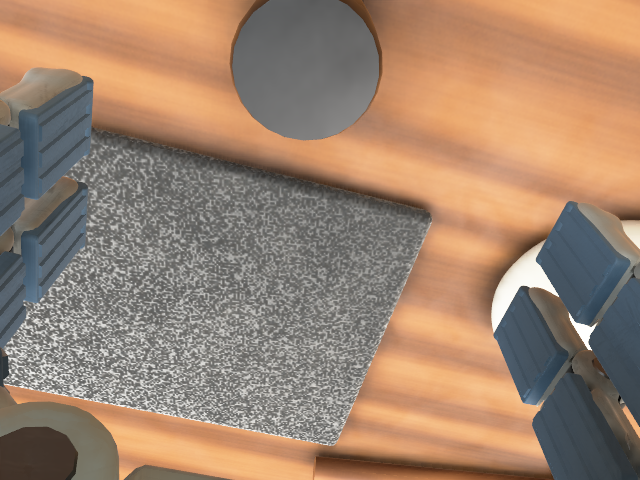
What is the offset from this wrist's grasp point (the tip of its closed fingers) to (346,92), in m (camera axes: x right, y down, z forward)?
(0.012, -0.063, 0.106)

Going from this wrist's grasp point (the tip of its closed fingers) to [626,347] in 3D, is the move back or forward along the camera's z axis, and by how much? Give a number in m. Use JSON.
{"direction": "back", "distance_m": 0.037}

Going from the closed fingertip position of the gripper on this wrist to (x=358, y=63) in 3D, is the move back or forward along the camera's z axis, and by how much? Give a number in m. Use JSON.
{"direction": "forward", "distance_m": 0.099}

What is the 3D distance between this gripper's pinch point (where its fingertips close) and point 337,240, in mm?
192

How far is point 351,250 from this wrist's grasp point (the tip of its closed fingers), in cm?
19.7

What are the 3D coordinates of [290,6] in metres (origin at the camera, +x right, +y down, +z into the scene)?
(-0.013, -0.099, 0.236)

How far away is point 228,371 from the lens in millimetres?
400

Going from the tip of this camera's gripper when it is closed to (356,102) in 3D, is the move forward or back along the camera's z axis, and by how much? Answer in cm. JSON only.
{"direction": "forward", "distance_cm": 10.8}

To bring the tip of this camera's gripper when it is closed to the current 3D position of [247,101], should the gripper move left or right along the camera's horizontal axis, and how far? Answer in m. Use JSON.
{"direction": "left", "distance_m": 0.033}

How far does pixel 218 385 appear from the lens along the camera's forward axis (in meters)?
0.407

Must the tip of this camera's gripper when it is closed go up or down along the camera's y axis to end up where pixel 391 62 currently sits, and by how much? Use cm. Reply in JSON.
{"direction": "up", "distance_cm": 9.0}

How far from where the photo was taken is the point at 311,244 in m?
0.343

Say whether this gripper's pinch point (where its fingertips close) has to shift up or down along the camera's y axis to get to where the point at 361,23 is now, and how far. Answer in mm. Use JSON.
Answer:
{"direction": "up", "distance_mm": 88}

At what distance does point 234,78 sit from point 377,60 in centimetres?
6.5

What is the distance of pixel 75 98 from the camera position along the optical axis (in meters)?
0.122

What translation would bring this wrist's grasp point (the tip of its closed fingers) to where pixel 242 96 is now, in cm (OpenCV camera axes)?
(-3.5, -6.1, 10.7)

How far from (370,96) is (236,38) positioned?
0.065m

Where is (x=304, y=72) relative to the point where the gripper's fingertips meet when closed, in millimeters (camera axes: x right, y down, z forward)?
(-7, -70, 101)

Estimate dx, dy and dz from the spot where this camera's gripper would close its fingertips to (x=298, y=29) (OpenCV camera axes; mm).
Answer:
(-9, -86, 92)

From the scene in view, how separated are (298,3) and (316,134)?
5.9 centimetres
